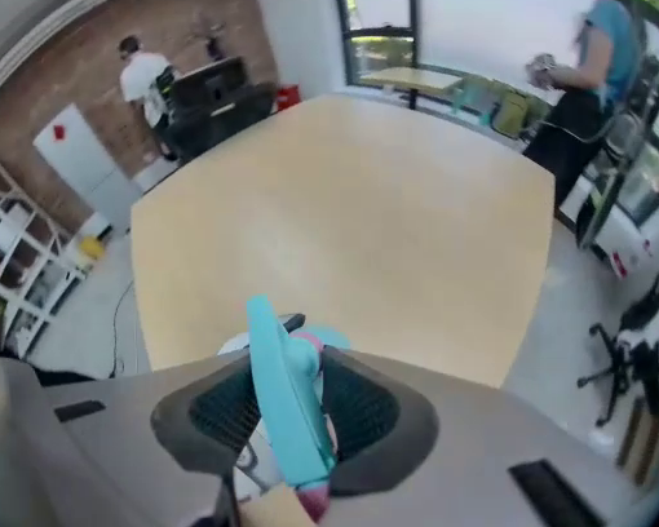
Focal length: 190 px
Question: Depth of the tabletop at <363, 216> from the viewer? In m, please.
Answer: 0.356

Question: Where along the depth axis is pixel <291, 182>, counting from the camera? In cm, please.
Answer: 42.3

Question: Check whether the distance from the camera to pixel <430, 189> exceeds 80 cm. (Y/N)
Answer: N

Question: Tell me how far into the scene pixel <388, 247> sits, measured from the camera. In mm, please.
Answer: 320

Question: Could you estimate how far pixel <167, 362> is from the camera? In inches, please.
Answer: 9.2

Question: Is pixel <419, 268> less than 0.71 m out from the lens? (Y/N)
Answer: Y

